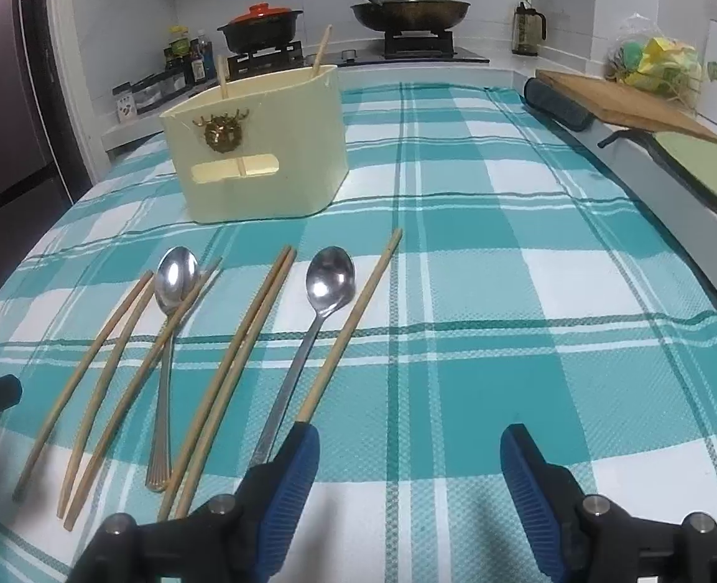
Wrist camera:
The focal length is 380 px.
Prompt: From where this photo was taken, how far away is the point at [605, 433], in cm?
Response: 15.1 centimeters

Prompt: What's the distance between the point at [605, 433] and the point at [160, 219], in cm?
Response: 46.2 centimeters

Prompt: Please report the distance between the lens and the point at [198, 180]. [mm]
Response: 339 millimeters

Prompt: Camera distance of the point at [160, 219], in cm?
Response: 40.2 centimeters

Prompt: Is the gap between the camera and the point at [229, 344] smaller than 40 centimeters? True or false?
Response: true

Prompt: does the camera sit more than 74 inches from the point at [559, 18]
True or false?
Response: false

